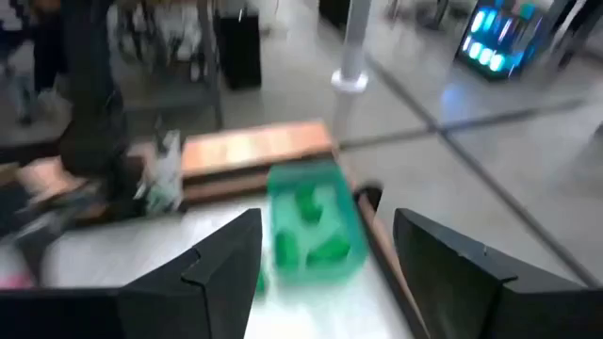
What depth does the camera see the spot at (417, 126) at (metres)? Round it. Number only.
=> 1.87
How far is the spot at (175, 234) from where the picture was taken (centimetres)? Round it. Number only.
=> 50
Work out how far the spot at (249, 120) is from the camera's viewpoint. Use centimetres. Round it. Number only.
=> 183
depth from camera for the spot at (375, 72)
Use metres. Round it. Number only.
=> 2.34
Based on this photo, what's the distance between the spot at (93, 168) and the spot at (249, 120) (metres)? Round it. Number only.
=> 1.46
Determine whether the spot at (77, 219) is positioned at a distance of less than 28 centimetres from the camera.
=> no
